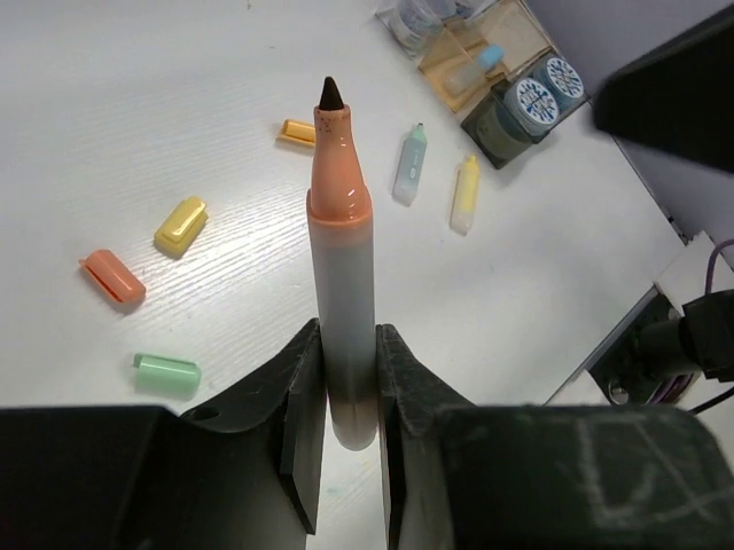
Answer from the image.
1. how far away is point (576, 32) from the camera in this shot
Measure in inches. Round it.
around 27 in
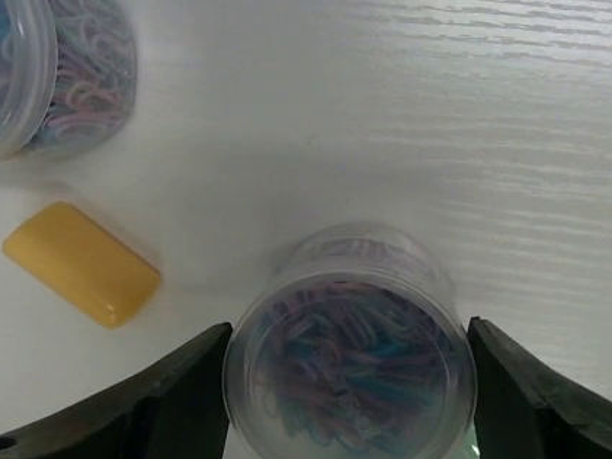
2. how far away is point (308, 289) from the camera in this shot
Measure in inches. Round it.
around 5 in
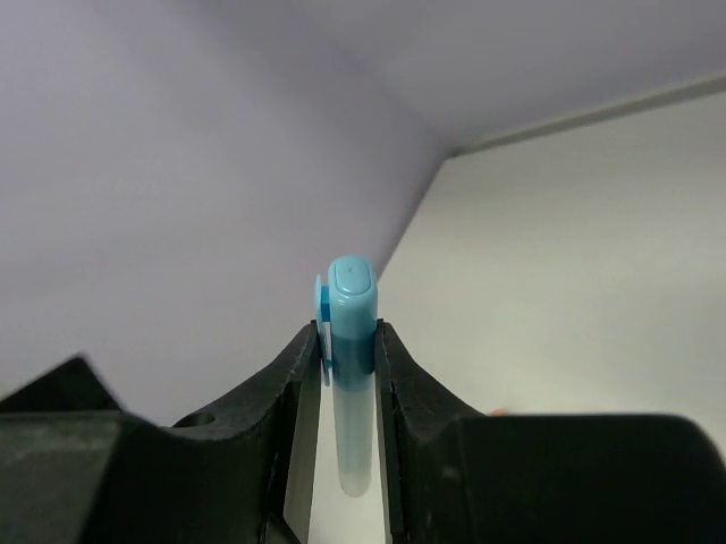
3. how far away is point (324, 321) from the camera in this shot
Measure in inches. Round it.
around 5 in
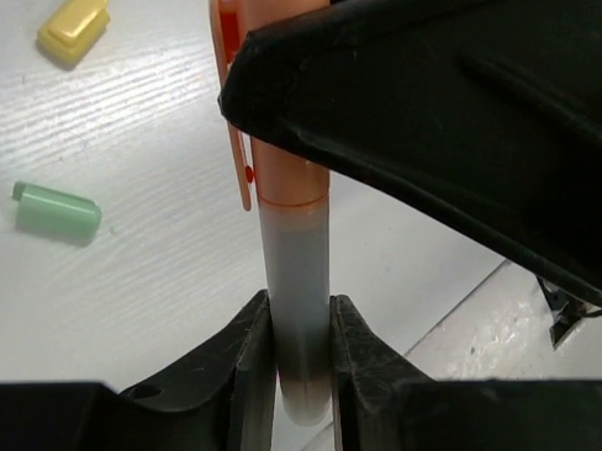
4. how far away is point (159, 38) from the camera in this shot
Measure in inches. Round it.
around 13 in
